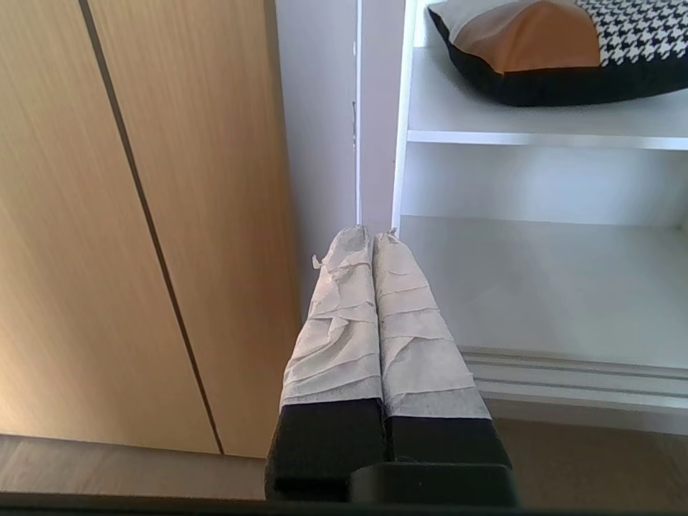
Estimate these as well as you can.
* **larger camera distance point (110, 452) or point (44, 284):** Point (110, 452)
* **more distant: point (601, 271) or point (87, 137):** Point (601, 271)
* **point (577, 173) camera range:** 118.4 centimetres
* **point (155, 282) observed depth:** 58.0 centimetres
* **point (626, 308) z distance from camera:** 102.4 centimetres
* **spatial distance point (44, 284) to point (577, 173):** 116.6 centimetres
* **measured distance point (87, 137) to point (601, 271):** 109.5 centimetres
